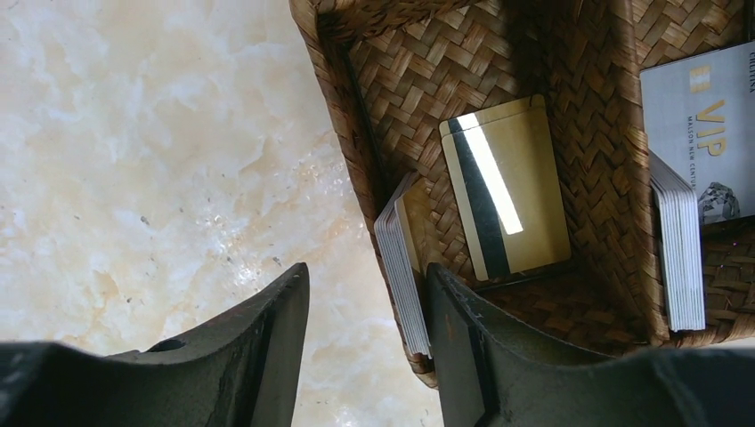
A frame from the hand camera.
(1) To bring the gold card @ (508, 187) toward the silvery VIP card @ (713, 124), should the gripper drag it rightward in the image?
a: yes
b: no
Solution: a: yes
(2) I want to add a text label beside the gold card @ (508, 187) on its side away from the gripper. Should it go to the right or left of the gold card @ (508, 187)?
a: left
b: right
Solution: b: right
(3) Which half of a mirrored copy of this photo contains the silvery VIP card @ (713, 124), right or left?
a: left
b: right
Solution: a: left
